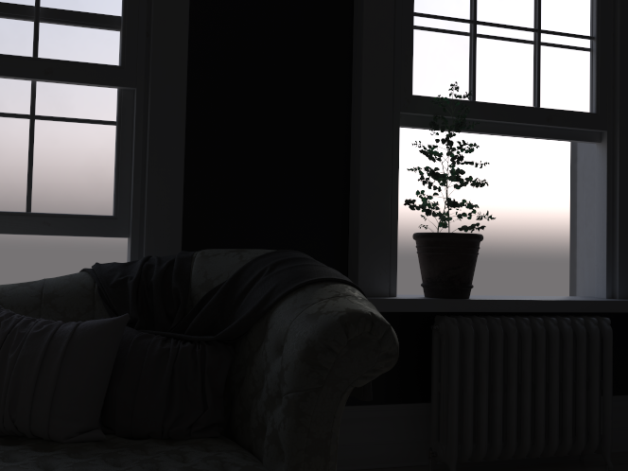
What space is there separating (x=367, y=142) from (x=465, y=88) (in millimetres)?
715

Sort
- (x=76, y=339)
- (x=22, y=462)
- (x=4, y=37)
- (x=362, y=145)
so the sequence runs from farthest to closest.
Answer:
(x=362, y=145)
(x=4, y=37)
(x=76, y=339)
(x=22, y=462)

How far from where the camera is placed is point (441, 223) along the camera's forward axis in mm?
4595

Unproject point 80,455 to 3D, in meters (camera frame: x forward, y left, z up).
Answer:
(2.75, 0.76, -0.72)

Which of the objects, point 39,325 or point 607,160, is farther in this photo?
point 607,160

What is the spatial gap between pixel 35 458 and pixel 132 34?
7.04 feet

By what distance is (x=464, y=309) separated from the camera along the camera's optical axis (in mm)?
4406

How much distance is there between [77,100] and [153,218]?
676 millimetres

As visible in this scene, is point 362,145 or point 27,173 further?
point 362,145

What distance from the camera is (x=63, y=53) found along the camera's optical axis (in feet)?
12.8

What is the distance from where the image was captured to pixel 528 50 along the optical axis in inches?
190

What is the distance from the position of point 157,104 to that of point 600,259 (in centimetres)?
276

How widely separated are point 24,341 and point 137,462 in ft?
2.23

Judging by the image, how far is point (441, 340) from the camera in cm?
439

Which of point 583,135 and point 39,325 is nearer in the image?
point 39,325

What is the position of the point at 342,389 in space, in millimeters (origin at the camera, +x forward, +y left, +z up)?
(2656, -90, -483)

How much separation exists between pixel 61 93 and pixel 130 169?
487mm

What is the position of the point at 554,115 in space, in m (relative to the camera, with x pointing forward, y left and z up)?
(4.86, -1.39, 0.69)

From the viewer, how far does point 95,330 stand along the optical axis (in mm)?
3014

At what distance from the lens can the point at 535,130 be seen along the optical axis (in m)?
4.87

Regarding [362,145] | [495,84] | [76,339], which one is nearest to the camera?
[76,339]

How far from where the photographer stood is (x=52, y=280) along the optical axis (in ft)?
11.3

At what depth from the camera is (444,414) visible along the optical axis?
436 centimetres
